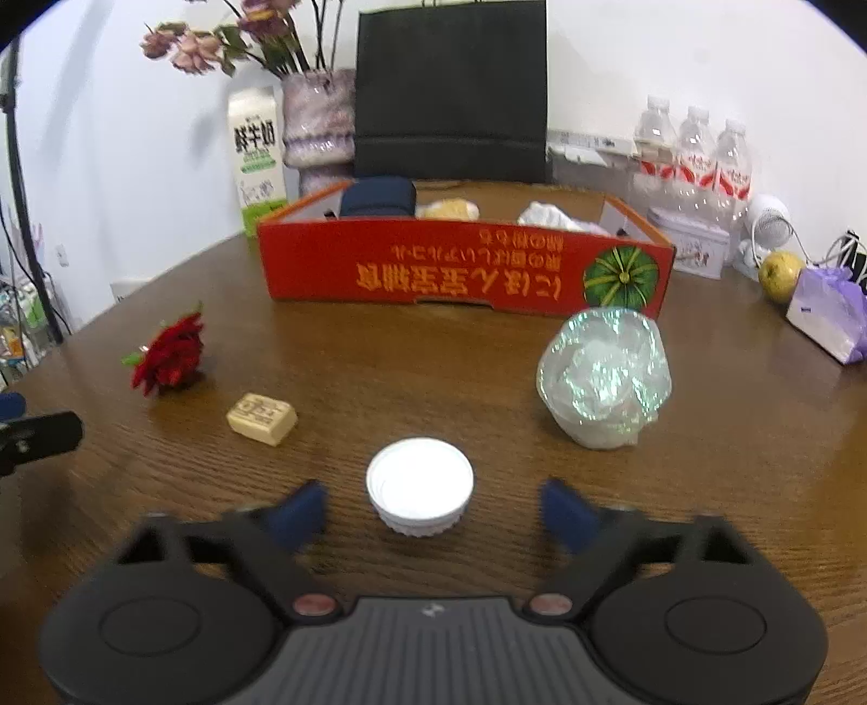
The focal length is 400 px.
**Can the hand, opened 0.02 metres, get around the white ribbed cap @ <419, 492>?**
No

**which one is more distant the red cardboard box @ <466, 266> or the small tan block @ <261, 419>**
The red cardboard box

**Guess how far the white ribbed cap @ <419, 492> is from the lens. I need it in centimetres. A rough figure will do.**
15 centimetres

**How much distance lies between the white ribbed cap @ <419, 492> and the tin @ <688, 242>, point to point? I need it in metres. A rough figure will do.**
0.46 metres

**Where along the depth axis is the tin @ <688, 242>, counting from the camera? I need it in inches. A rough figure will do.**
16 inches

